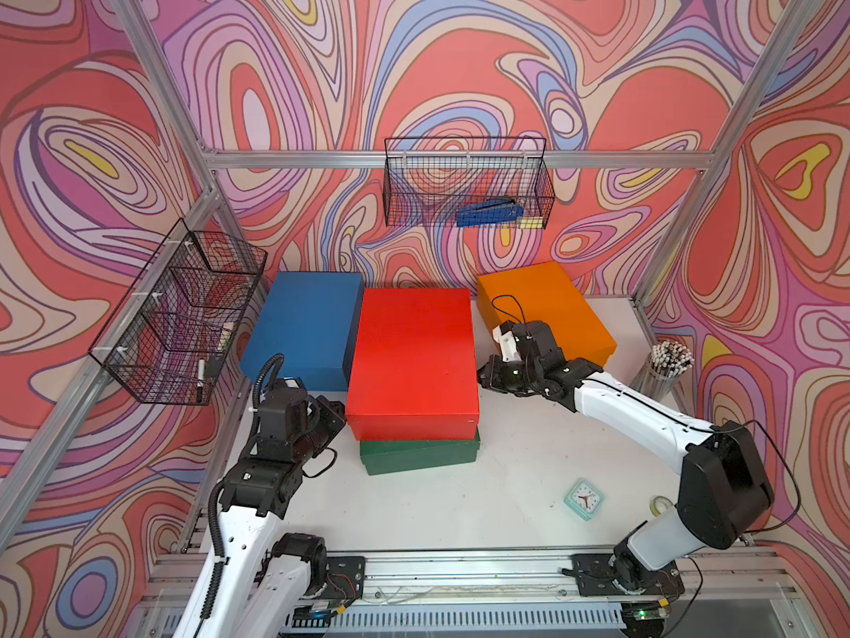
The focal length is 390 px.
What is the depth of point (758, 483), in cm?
46.0
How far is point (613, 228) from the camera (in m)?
1.09
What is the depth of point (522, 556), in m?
0.79
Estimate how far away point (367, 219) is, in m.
1.04
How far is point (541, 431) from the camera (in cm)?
95.0
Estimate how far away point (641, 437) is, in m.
0.52
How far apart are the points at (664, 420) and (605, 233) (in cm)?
74.8
